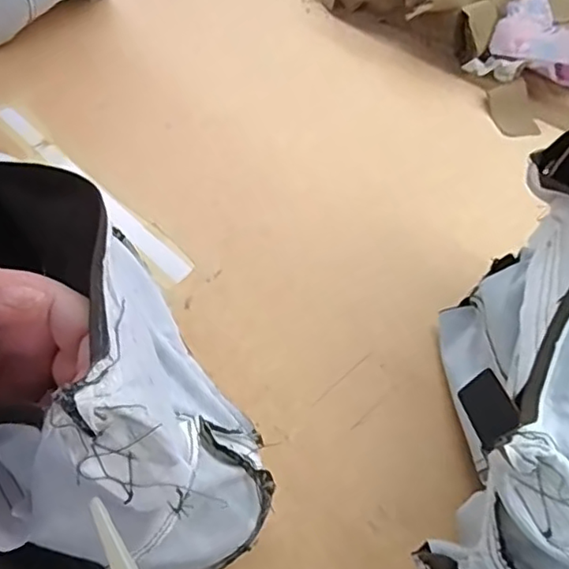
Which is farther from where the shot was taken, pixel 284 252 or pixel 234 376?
pixel 284 252

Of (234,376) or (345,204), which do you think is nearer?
(234,376)

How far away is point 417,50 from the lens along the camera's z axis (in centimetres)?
75.5

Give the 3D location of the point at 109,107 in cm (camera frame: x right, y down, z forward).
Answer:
(-18.7, -18.6, 62.8)

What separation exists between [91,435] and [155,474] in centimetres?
3.4

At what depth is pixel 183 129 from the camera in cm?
62.6

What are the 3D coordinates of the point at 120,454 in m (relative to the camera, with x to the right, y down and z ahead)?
(-0.058, 0.060, 0.202)

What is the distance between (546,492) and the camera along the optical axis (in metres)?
0.298

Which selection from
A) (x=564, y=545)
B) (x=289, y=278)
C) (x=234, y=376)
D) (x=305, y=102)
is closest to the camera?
(x=564, y=545)

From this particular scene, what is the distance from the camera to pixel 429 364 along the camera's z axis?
0.483m

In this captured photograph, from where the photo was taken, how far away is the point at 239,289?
1.679 ft

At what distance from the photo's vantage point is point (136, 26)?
727 millimetres

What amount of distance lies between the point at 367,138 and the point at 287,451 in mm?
364

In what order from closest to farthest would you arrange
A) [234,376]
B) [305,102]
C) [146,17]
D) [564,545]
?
[564,545] → [234,376] → [305,102] → [146,17]

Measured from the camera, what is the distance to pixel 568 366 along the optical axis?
13.13 inches

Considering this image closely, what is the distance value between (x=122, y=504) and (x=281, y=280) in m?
0.326

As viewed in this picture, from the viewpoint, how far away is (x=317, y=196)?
1.923 feet

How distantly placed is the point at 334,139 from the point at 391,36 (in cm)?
21.0

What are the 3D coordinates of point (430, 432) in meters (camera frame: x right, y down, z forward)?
(0.104, 0.109, 0.446)

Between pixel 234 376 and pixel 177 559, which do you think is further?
pixel 234 376

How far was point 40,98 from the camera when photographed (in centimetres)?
64.9

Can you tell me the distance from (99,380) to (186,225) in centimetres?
35.9

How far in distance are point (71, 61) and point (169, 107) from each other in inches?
5.86
